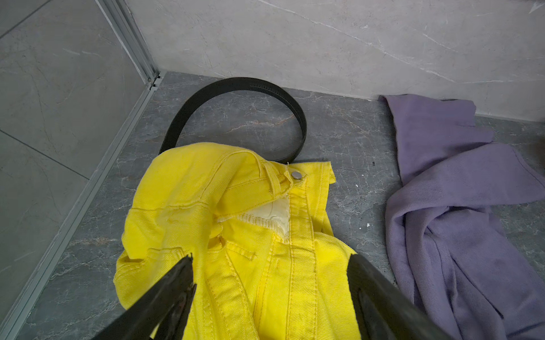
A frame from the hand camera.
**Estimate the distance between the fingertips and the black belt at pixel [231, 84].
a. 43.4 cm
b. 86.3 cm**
a

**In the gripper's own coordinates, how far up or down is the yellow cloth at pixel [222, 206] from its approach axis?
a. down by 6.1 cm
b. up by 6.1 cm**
a

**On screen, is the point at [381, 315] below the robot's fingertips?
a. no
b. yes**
b

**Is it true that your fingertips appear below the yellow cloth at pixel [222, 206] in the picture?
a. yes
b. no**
a

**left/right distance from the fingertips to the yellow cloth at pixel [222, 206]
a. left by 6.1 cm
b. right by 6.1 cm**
a

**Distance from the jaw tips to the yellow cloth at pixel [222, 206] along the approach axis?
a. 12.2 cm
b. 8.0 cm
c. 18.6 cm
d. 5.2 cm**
a

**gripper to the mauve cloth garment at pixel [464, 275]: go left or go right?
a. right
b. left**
a

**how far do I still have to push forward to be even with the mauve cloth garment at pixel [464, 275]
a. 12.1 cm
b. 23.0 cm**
a

